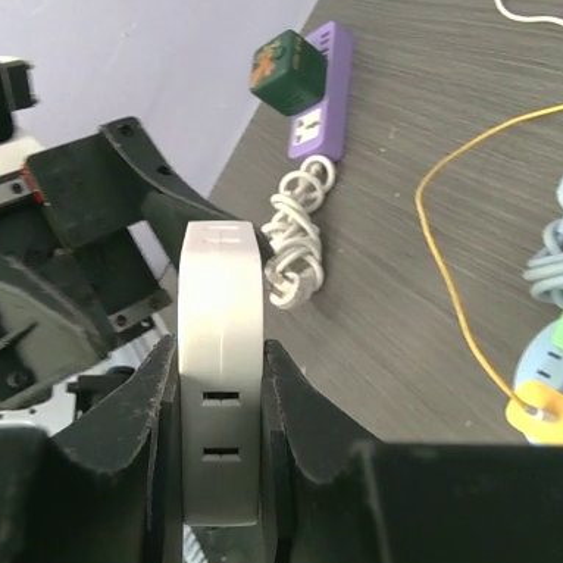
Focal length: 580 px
Q: Would a finger opening of 100 mm be wide enough for the green cube at 280,71? Write 1 for yes and 0 for no.
A: 1
Q: Consider the yellow plug. Is the green cube at 280,71 to its right or its left in the image?
A: Left.
Q: From the yellow plug, is the green cube at 280,71 down or up in the frame?
A: Up.
Q: Is the yellow plug farther from or closer to the camera than the green cube at 280,71? State which.
A: Closer.
